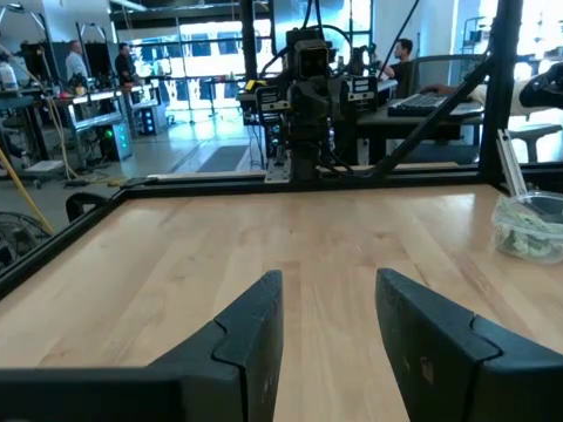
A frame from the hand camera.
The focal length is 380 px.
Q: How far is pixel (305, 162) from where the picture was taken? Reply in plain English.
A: The camera is separated from pixel (305, 162) by 0.765 m.
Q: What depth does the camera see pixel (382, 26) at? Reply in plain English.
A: In camera coordinates, pixel (382, 26) has a depth of 4.021 m.
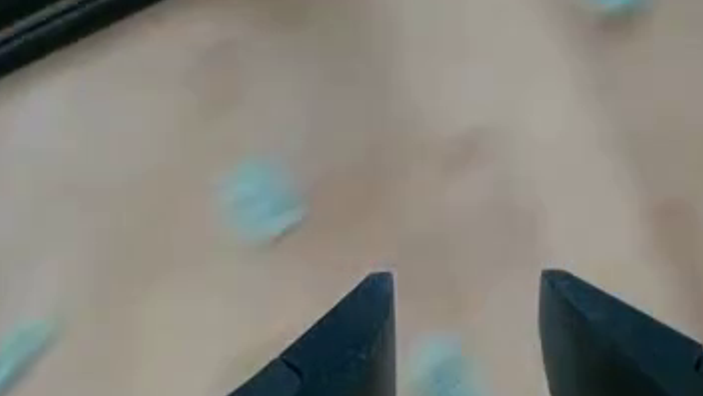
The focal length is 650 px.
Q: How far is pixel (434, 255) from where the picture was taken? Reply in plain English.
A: The camera is separated from pixel (434, 255) by 0.336 m.
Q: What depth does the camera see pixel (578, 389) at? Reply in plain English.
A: In camera coordinates, pixel (578, 389) has a depth of 0.087 m.
